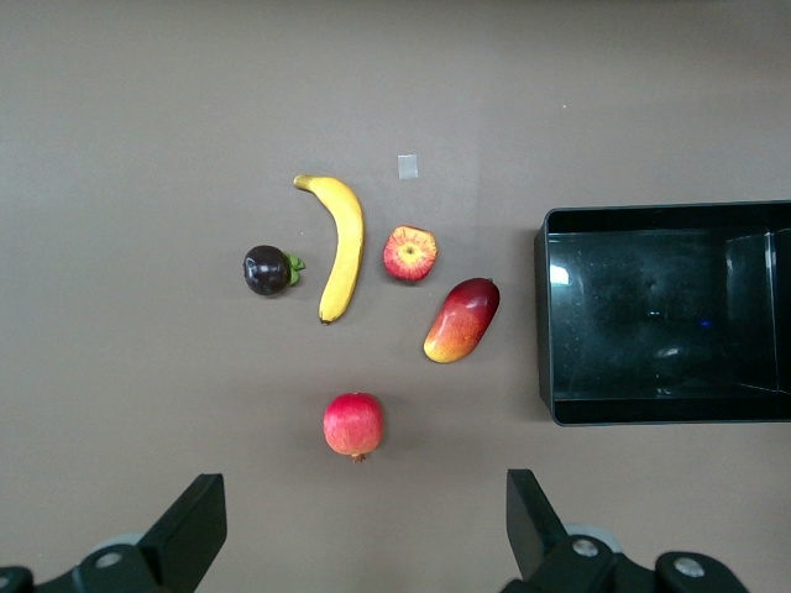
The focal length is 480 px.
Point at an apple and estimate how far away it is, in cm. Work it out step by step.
Location: (409, 252)
Edge pixels: (410, 227), (410, 281)
Size in the image = 281 - 227 = 54 px
Actual size ≈ 6.3 cm
Depth = focal length × actual size / size in the image = 480 × 6.3 / 54 = 56.0 cm
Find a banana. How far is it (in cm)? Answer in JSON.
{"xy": [340, 247], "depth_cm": 59.3}
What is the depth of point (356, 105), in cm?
61.3
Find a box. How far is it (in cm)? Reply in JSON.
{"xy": [545, 321], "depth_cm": 56.3}
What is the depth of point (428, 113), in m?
0.614
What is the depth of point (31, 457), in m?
0.648
